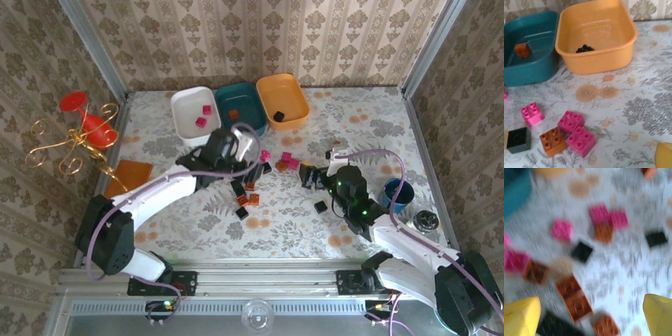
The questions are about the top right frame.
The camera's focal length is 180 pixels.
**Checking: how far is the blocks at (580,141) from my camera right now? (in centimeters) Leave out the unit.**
25.3

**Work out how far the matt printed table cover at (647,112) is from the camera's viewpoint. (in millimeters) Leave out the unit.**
296

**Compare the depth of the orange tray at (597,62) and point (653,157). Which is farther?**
orange tray at (597,62)

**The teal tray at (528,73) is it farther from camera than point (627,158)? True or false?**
True

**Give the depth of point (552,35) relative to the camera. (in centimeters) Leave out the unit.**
52.8

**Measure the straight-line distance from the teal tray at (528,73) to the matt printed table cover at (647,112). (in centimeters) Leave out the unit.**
23.4

